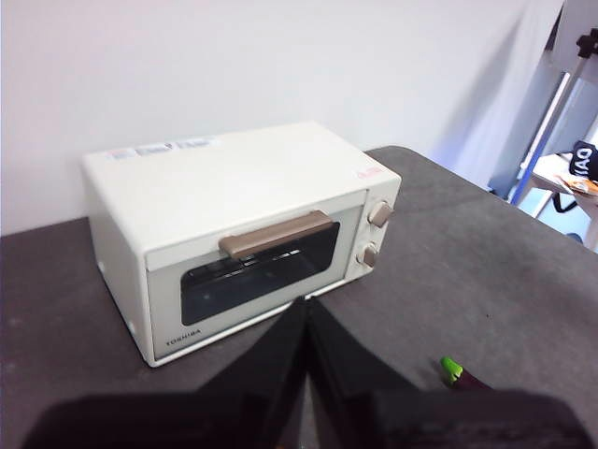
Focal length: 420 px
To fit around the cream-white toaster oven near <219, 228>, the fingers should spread 26.7 cm.
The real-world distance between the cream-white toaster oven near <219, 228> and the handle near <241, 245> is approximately 2.9 cm.
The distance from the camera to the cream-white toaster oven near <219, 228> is 43.5 cm.
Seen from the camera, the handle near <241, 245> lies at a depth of 43.6 cm.
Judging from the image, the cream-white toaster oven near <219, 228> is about 40.3 cm long.
